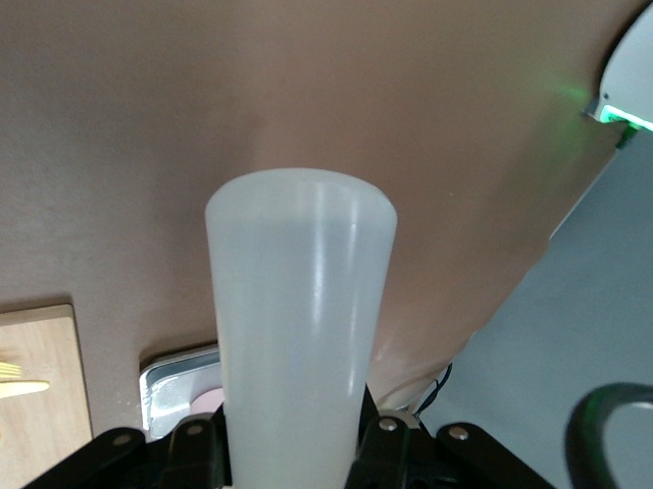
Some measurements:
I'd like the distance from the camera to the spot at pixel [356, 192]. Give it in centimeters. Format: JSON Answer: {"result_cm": 13.2}
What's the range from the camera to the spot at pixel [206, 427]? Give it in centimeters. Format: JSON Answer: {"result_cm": 11.6}
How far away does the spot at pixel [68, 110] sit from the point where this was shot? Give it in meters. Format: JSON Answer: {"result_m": 0.257}
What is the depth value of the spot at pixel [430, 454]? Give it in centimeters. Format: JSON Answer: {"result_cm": 10.9}
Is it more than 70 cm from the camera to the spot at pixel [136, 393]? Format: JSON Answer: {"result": false}
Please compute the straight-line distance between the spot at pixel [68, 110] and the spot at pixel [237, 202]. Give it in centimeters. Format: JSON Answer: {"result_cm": 20.9}
